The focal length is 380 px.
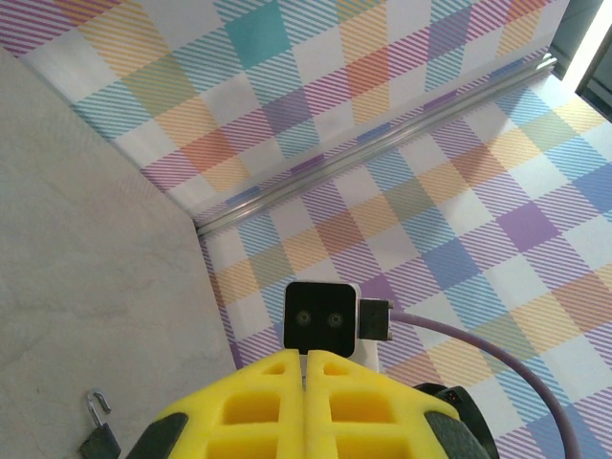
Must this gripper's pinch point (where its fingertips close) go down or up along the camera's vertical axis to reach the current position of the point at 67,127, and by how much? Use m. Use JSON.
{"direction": "up", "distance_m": 0.176}

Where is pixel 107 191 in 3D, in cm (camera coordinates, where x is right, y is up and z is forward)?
(-27.6, 5.6, 53.4)

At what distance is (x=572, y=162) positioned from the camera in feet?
2.653

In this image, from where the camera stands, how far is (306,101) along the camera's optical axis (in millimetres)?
749

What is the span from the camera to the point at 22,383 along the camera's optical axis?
27.2 cm

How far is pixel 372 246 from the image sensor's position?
841mm

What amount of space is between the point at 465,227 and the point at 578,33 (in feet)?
10.530

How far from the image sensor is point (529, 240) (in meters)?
0.764

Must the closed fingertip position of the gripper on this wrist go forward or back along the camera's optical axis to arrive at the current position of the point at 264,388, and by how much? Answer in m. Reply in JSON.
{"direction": "back", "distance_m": 0.021}

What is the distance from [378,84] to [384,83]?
16mm

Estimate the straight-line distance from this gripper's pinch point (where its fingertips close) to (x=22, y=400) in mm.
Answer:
278

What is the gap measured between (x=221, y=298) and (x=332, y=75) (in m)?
0.539

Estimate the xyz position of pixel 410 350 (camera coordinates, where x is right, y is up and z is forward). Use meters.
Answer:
(0.216, -0.234, 0.733)

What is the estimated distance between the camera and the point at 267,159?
0.844 m

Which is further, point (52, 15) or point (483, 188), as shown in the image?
point (483, 188)

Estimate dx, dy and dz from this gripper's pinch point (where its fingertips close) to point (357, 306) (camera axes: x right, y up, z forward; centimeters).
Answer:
(3.0, -0.6, 11.3)

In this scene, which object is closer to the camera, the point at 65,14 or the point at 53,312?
the point at 53,312

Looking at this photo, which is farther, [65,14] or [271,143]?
[271,143]

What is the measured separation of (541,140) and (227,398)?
0.989 m

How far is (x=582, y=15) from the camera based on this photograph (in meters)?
2.981

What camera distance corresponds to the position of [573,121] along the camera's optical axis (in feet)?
2.775

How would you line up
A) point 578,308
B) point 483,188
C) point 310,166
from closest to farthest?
point 578,308
point 483,188
point 310,166

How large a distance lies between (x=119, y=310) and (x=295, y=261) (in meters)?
0.482

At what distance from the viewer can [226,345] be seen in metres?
0.706

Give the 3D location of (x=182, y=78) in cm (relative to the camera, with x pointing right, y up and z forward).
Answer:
(-19.1, 24.5, 60.1)

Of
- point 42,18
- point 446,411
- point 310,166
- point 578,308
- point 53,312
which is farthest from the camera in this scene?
point 310,166

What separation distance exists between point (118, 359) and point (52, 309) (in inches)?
3.55
